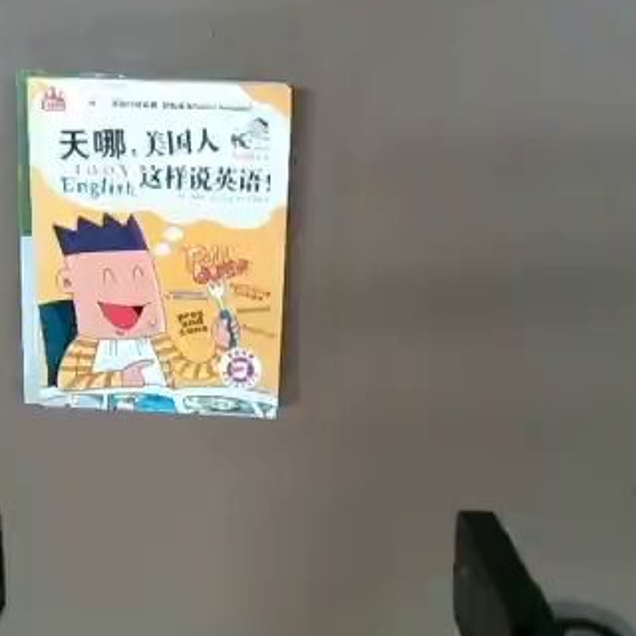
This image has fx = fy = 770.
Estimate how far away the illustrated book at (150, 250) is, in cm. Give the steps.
True size ≈ 23.3 cm
Opposite edges: (145, 410), (156, 83)
Size in pixels = sqrt((156 - 145)^2 + (410 - 83)^2) = 327 px
Distance from the camera = focal length * true size / size in pixels = 770 * 23.3 / 327 = 54.9 cm
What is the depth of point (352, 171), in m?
0.546
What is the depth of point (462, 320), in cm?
57.2
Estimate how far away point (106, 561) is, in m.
0.623
